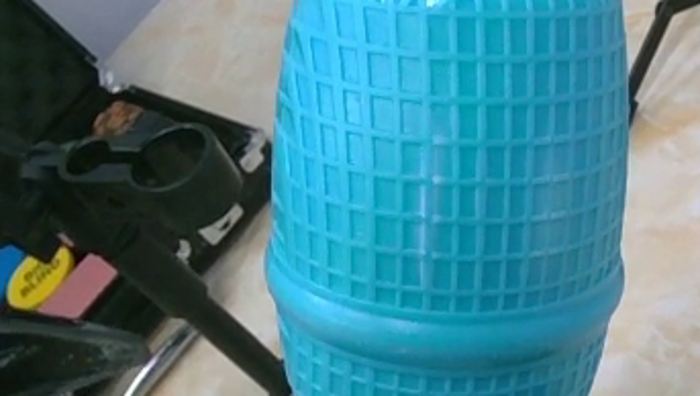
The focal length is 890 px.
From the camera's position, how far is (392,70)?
8.8cm

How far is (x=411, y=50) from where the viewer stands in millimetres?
87

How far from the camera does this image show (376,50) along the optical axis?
88 millimetres

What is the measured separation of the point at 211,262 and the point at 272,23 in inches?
10.03

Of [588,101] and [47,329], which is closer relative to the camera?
[588,101]

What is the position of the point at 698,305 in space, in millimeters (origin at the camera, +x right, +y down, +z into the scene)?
(149, 45, 359)

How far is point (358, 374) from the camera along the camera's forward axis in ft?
0.328

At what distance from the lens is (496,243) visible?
91mm

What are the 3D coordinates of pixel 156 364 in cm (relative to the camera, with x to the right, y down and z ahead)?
(-10.8, 9.5, 51.3)

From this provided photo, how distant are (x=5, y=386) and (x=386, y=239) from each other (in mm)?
235

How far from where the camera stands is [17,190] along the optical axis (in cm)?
33.2

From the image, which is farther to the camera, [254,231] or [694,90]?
[254,231]

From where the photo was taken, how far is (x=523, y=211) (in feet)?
0.297

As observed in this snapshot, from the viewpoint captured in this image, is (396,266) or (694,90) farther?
(694,90)

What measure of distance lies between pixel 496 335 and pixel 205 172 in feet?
0.671

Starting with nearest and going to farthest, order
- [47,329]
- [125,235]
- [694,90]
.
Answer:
[47,329]
[125,235]
[694,90]

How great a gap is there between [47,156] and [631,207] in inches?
10.16

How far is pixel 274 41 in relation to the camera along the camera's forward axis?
0.712m

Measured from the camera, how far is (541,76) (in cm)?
8.8

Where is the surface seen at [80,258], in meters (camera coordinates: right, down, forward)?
(-0.176, 0.042, 0.616)

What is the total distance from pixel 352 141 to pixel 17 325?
0.216 meters

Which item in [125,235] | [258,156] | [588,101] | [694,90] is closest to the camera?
[588,101]

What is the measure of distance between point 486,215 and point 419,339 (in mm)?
16
